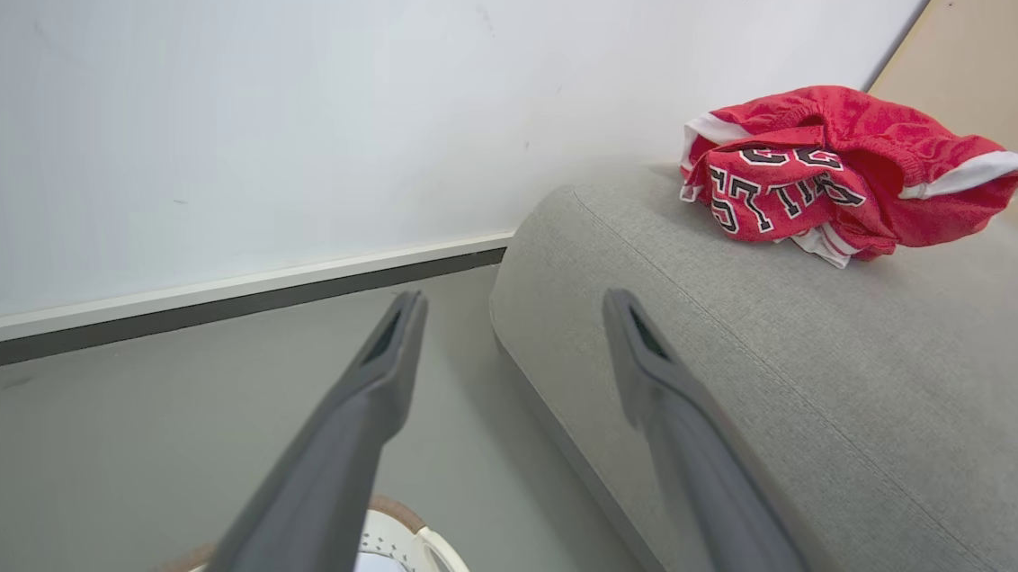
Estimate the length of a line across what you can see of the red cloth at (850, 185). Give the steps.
True size ~ 16.2 cm
Endpoints: (830, 261), (874, 97)
Apparent size = sqrt((874 - 830)**2 + (261 - 97)**2) = 170 px
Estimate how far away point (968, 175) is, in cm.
34.3
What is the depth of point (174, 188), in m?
0.483
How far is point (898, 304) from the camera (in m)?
0.396
